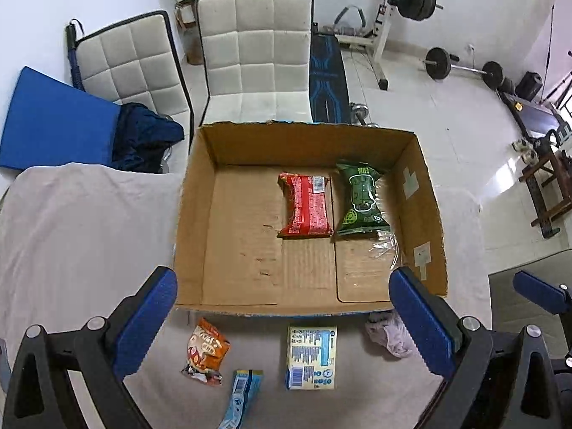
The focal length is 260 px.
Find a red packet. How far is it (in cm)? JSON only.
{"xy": [305, 206], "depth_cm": 40.4}
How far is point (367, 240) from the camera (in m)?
0.41
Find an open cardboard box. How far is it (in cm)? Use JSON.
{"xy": [195, 218], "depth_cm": 35.9}
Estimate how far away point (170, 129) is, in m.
0.84
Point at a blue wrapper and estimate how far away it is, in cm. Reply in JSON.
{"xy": [237, 404], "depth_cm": 27.9}
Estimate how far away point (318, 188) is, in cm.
42.1
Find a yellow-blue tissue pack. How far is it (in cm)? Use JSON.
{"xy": [312, 357], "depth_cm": 29.9}
